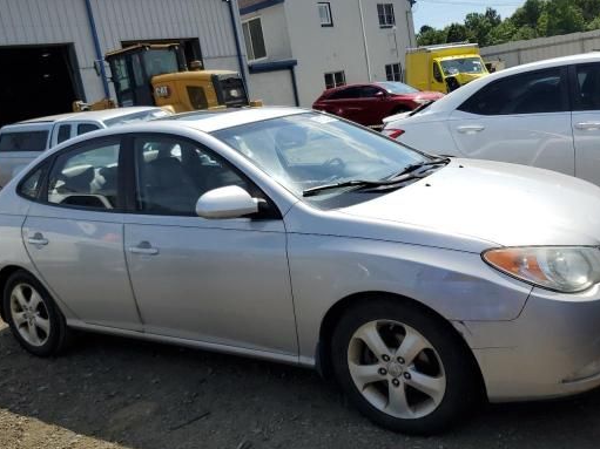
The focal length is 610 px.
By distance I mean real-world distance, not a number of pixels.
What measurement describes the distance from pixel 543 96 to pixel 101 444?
4.66 meters

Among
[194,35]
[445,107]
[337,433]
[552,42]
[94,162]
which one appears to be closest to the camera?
[337,433]

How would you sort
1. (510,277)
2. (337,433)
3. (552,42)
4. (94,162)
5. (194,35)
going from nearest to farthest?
(510,277), (337,433), (94,162), (194,35), (552,42)

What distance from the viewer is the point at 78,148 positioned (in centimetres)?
401

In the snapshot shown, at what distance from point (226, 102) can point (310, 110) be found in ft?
34.7

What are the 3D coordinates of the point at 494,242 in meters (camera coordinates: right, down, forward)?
(0.81, 0.07, 2.55)

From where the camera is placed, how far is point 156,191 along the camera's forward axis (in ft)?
11.5

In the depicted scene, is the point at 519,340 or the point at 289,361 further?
the point at 289,361

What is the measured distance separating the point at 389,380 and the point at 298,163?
1253mm

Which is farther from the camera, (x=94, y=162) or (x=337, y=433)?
(x=94, y=162)

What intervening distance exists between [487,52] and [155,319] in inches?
1448

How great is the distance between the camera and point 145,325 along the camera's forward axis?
11.9ft

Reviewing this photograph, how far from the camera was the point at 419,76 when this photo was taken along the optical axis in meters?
20.7

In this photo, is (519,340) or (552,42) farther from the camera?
(552,42)

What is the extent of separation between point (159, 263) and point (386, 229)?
1.34 meters

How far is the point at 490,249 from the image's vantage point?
99.3 inches

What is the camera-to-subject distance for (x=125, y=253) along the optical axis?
350cm

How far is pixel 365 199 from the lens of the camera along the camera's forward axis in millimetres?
3000

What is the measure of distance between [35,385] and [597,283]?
11.0 feet

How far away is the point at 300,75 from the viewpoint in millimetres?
27644

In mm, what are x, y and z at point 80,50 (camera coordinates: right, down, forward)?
(-6944, -5496, 19124)

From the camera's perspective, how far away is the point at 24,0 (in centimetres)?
1778

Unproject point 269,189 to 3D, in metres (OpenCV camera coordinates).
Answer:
(-0.15, -0.18, 3.05)
